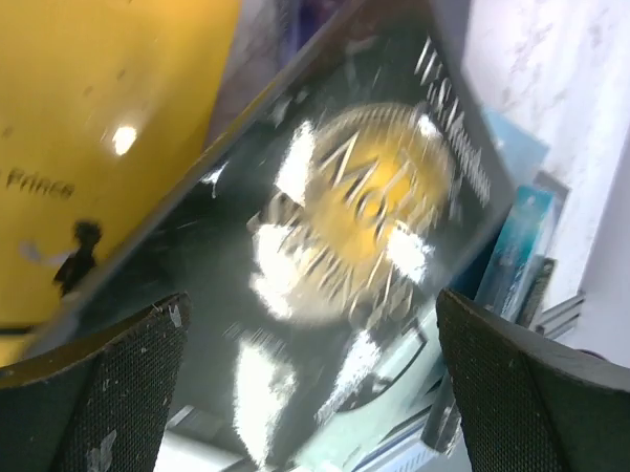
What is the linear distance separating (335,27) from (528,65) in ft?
1.039

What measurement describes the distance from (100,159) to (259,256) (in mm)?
74

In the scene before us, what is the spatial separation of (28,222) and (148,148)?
0.174 feet

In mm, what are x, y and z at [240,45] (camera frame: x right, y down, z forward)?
(-37, -93, 202)

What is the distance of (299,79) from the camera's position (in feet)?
0.507

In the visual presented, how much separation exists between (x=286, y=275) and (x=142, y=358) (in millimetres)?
86

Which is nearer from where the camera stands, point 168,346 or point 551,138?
point 168,346

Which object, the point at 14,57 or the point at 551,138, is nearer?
the point at 14,57

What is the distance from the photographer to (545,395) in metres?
0.078

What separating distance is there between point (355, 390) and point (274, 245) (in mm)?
144

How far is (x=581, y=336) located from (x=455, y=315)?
0.829 meters

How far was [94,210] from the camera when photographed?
0.545 feet

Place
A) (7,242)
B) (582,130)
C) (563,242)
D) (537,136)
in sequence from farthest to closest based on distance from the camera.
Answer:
(563,242), (582,130), (537,136), (7,242)

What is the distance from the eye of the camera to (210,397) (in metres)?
0.186

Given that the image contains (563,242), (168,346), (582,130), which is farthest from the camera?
(563,242)

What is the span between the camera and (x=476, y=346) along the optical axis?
0.111 meters

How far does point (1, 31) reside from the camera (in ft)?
0.438

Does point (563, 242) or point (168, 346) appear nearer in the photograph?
point (168, 346)

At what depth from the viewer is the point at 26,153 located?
14.6 cm

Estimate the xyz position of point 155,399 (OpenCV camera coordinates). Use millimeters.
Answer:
(-46, 47, 118)

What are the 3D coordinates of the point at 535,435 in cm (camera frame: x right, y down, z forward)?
(4.4, 4.0, 8.1)

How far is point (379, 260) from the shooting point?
21.6cm

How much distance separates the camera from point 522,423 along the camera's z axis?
3.40 inches
